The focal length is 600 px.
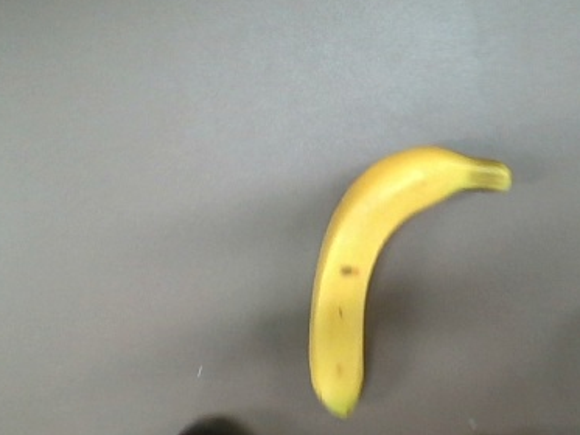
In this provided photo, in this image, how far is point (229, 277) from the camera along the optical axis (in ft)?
1.337

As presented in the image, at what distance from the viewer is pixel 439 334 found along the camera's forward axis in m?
0.396

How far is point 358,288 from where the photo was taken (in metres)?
0.361

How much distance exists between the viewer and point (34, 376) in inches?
17.20

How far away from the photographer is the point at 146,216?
408 millimetres

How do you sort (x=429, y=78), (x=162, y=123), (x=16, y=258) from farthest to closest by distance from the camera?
(x=16, y=258)
(x=162, y=123)
(x=429, y=78)

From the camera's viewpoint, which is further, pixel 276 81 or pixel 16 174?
pixel 16 174

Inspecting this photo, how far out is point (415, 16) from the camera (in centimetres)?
36.9

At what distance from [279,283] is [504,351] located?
0.156 meters

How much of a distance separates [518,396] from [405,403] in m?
0.075

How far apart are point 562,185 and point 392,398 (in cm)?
17.6

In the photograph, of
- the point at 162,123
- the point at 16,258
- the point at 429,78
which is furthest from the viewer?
the point at 16,258

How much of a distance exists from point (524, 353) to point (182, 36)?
300mm

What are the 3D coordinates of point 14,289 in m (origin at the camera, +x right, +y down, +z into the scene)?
(-0.199, 0.052, 0.428)

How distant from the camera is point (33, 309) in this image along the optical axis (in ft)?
1.407

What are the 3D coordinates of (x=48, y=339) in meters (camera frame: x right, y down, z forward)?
(-0.176, 0.089, 0.431)

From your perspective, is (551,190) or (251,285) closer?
(551,190)

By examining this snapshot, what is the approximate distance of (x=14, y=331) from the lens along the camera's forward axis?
1.422ft

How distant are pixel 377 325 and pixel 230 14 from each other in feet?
0.719

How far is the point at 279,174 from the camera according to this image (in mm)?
393

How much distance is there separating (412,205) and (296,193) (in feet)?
0.258

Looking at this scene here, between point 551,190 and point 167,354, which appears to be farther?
point 167,354

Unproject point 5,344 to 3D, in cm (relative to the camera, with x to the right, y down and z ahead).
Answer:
(-21.1, 9.4, 43.6)
